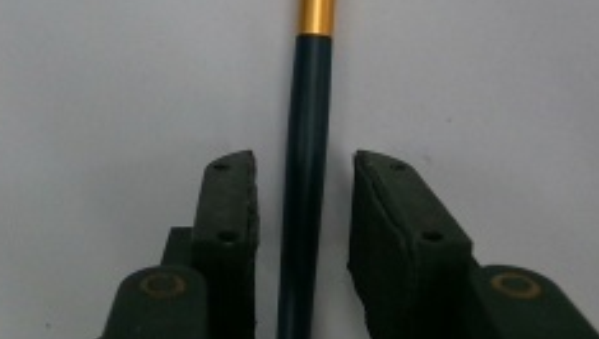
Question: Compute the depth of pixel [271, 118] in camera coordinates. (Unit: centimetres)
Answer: 11.3 centimetres.

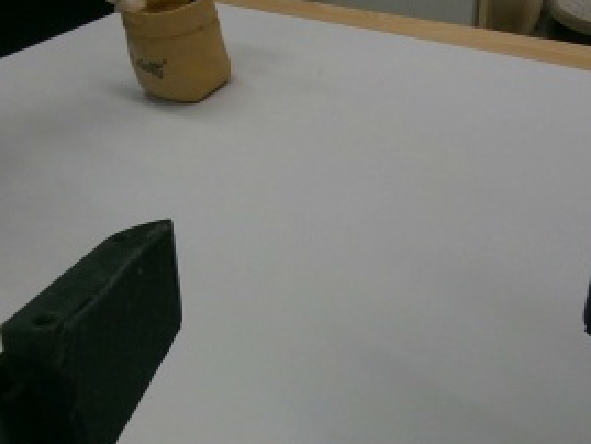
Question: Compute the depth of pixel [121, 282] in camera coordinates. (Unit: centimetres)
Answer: 7.7 centimetres.

